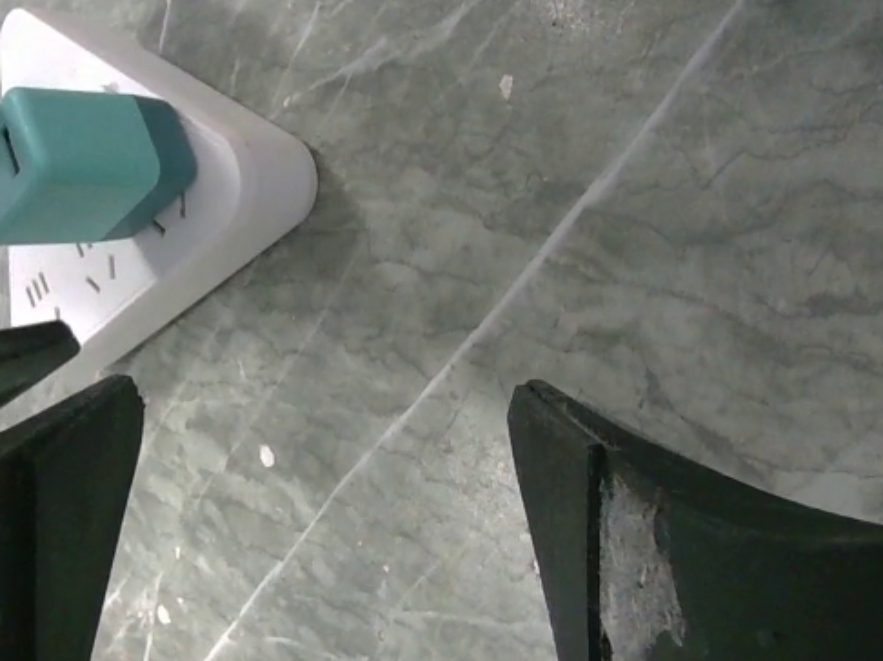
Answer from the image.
Gripper aimed at the teal plug, within 3.2 cm? True or false?

false

Let me know the depth of the white three-cornered socket. Give it in cm.

22.6 cm

Ignoring left-right and up-down, how far ahead of the fingers along the gripper's pointing direction is the teal plug (cm)?

4.7 cm

On which side, left or right, of the fingers is the white three-cornered socket?

left

